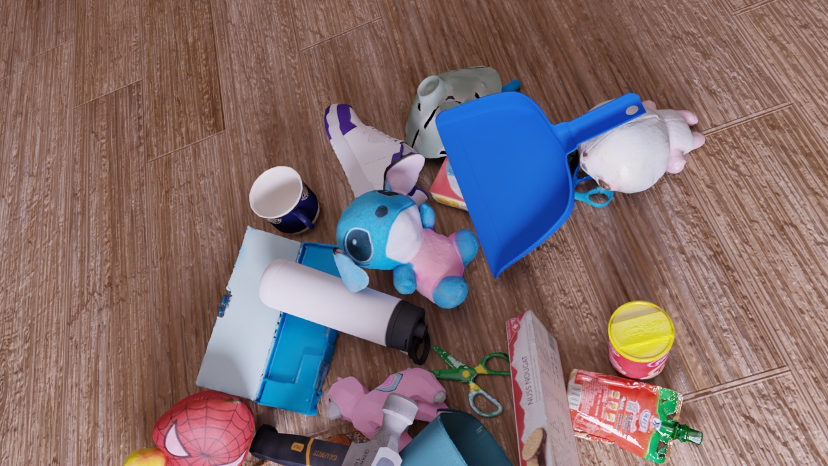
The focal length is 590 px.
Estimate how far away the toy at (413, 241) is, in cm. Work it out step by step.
Edge pixels: (409, 153), (409, 294)
True size across the line of sight ≈ 18.9 cm
Size in pixels = 294 - 153 = 141 px
Depth = focal length · true size / size in pixels = 590 · 18.9 / 141 = 79.1 cm
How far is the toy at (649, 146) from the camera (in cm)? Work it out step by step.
Edge pixels: (594, 181), (694, 113)
True size across the line of sight ≈ 16.2 cm
Size in pixels = √((694 - 594)² + (181 - 113)²) = 121 px
Depth = focal length · true size / size in pixels = 590 · 16.2 / 121 = 79.0 cm
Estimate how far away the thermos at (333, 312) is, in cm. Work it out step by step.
Edge pixels: (261, 276), (429, 340)
True size across the line of sight ≈ 24.3 cm
Size in pixels = √((429 - 261)² + (340 - 276)²) = 180 px
Depth = focal length · true size / size in pixels = 590 · 24.3 / 180 = 79.7 cm
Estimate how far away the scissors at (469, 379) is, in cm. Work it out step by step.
Edge pixels: (431, 372), (510, 372)
True size across the line of sight ≈ 10.3 cm
Size in pixels = 510 - 431 = 79 px
Depth = focal length · true size / size in pixels = 590 · 10.3 / 79 = 76.9 cm
